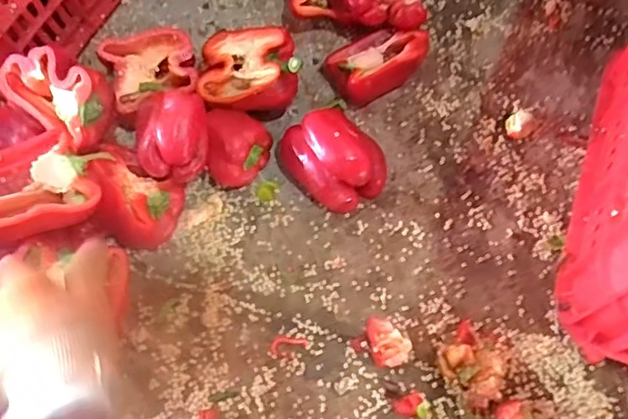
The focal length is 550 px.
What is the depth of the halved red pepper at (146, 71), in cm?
55.4
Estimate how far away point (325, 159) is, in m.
0.510
